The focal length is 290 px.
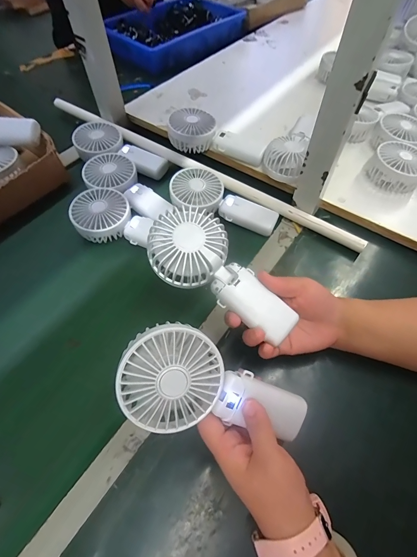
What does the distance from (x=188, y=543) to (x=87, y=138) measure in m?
0.596

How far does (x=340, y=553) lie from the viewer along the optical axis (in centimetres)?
23.3

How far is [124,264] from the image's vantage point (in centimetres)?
43.4

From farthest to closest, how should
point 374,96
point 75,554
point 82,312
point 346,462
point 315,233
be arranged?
1. point 374,96
2. point 315,233
3. point 82,312
4. point 346,462
5. point 75,554

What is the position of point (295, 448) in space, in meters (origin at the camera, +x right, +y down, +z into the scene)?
(0.091, 0.175, 0.302)

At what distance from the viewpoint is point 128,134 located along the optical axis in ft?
1.854

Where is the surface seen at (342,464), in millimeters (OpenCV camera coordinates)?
(138, 192, 300)

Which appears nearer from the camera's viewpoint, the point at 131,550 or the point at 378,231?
the point at 131,550

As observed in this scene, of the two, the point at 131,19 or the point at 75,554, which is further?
the point at 131,19

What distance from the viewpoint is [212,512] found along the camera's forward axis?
28.1 centimetres

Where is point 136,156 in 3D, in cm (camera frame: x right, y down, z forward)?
(-13.1, -22.3, 53.3)

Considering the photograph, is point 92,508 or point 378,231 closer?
point 92,508

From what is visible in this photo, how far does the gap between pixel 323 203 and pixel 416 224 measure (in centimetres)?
14.0

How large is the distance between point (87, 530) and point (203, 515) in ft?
0.352

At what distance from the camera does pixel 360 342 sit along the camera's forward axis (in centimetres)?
32.6

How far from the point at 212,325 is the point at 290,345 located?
104 mm

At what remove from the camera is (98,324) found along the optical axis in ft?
1.308

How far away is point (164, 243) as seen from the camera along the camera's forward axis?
0.981 feet

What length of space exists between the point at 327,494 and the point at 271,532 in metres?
0.083

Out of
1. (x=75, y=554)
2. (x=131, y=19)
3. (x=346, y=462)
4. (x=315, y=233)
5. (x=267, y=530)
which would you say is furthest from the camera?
(x=131, y=19)

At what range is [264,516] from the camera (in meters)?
0.231

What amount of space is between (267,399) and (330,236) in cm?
27.9

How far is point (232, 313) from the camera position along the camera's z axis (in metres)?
0.305
